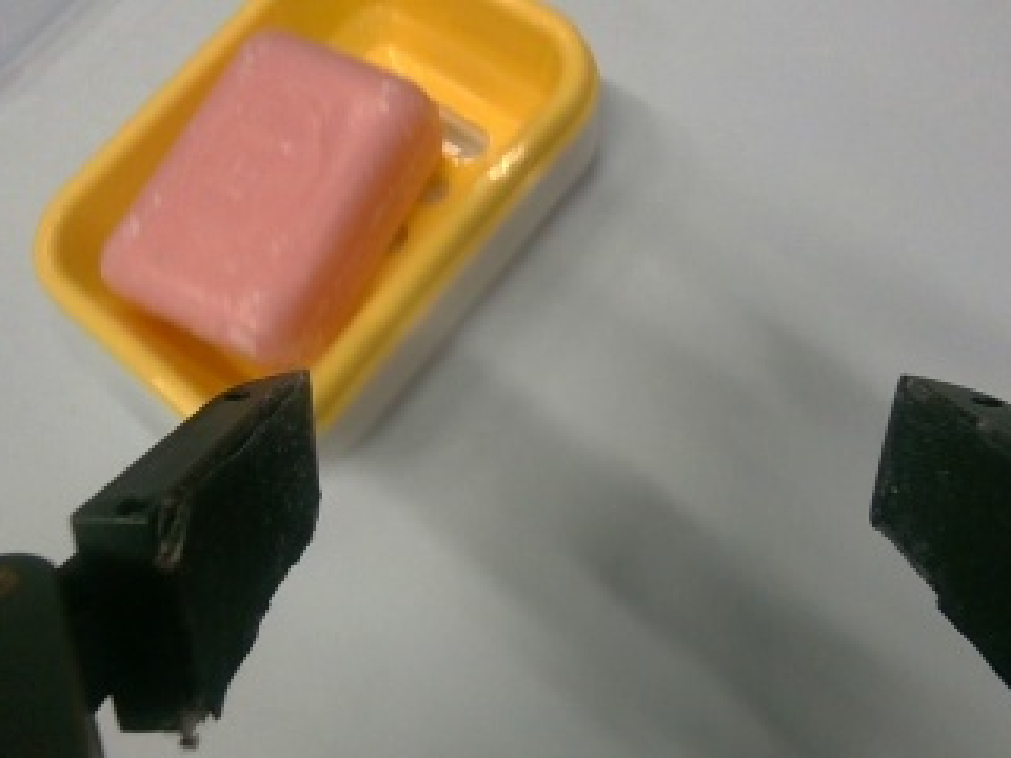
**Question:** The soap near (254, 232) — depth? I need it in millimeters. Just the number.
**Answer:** 152

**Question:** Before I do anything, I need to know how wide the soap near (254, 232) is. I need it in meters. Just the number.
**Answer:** 0.057

